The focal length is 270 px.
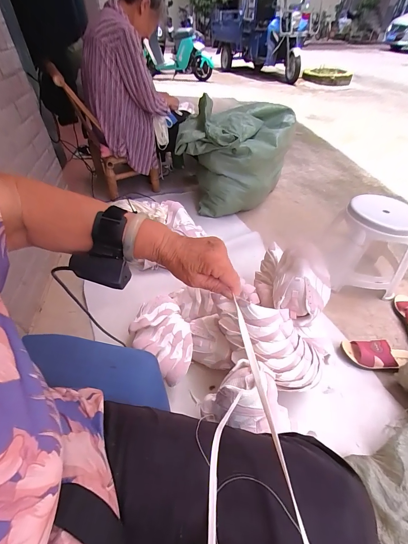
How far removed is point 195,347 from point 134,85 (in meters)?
1.098

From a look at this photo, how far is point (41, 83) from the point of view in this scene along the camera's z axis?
1.212 meters

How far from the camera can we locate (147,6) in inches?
41.11

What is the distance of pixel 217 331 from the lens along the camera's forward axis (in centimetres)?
76.5

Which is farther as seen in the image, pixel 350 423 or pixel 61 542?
pixel 350 423

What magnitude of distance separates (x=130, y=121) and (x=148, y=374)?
114.9 centimetres

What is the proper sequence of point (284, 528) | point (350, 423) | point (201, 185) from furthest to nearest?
point (201, 185) → point (350, 423) → point (284, 528)

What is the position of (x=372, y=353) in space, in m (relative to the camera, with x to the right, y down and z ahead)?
(0.514, 0.250, 0.811)

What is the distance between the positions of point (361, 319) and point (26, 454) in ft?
3.531

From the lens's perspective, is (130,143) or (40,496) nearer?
(40,496)

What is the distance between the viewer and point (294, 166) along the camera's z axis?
1.884m

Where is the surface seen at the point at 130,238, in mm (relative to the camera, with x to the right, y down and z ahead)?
(-89, -40, 320)

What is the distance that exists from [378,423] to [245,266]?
765 millimetres

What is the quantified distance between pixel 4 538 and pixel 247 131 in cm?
141.5

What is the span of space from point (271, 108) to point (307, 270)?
1.034 metres

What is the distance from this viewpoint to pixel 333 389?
0.782m

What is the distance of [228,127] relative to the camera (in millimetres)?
1168

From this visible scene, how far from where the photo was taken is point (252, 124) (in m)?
1.265

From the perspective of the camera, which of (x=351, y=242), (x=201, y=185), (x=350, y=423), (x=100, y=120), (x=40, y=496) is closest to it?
(x=40, y=496)

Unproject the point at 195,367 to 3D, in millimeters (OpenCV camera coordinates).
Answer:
(-26, 291, 798)

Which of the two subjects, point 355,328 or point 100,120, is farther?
point 100,120

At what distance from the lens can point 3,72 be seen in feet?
2.741

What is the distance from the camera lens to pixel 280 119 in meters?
1.385
